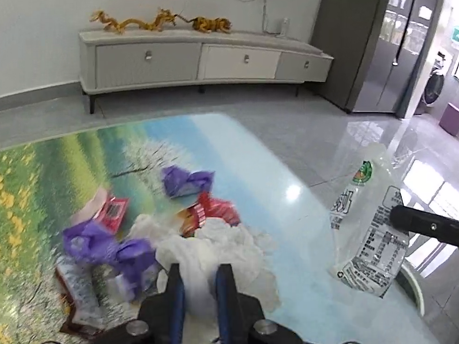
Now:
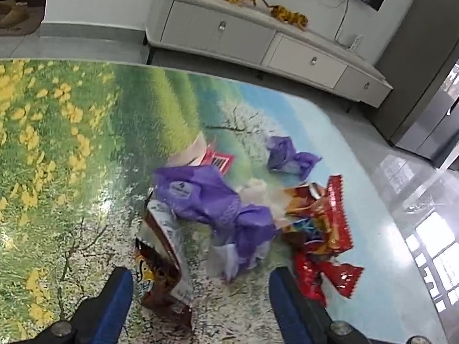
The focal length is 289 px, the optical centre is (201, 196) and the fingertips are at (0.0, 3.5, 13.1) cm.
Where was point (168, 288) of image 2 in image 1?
[70, 318]
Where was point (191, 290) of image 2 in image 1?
[98, 316]
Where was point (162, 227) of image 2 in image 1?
[64, 275]
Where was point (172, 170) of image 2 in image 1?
[73, 229]
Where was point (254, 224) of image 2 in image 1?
[132, 256]
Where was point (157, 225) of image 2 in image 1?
[60, 275]
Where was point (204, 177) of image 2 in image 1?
[90, 230]
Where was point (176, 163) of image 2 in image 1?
[79, 221]
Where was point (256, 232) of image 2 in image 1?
[136, 261]
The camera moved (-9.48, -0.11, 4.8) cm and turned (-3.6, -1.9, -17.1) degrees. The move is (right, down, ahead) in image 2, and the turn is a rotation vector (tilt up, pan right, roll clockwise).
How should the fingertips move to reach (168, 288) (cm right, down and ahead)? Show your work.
Same point in image 1: (70, 318)
Lens distortion: too large to triangulate
Depth ≈ 14.6 cm
Right of the camera ≈ -1.7 cm
Down from the camera ≈ 4.8 cm
From the fingertips = (right, down, depth) - fingertips = (-1.7, 4.8, 14.6) - (0.0, 3.5, 13.1) = (-1.7, 1.3, 1.5) cm
Between the fingers? maybe
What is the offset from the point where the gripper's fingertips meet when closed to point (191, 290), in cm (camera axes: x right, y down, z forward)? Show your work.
Same point in image 1: (98, 316)
Lens distortion: too large to triangulate
Depth ≈ 16.4 cm
Right of the camera ≈ -0.6 cm
Down from the camera ≈ 5.6 cm
From the fingertips = (right, down, depth) - fingertips = (-0.6, 5.6, 16.4) - (0.0, 3.5, 13.1) = (-0.6, 2.1, 3.3) cm
Between the fingers? no
